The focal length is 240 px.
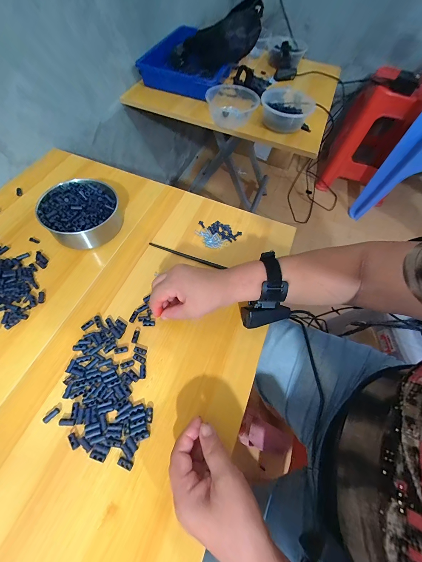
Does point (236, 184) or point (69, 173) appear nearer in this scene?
point (69, 173)

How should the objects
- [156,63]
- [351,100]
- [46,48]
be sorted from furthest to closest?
[351,100], [156,63], [46,48]

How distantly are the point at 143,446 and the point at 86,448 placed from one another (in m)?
0.07

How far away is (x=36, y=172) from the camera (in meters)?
0.49

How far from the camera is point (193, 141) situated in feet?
3.38

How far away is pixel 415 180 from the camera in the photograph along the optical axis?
1052mm

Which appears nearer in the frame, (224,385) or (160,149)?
(224,385)

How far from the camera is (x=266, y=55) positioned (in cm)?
70.2

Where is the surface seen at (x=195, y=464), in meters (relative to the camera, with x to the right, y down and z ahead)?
(-0.018, 0.204, 0.265)

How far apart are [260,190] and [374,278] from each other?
917 mm

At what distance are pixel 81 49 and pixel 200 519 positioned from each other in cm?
80.4

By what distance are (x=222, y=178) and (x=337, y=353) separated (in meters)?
0.91

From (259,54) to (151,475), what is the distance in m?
1.02

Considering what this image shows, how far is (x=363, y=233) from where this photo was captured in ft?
3.50

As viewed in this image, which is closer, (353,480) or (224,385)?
(353,480)

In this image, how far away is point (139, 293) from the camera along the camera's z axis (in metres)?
0.39

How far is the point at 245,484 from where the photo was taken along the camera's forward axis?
0.710 ft

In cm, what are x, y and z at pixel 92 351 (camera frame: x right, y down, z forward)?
(-16.6, 9.9, 33.5)

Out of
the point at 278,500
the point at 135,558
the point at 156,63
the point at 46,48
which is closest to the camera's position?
the point at 135,558

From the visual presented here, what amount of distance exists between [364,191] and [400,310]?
3.323 ft

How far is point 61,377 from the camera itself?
31.9 centimetres

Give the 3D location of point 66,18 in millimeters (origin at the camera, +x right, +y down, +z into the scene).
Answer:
(-276, -501, 456)

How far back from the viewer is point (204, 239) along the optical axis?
0.45 meters
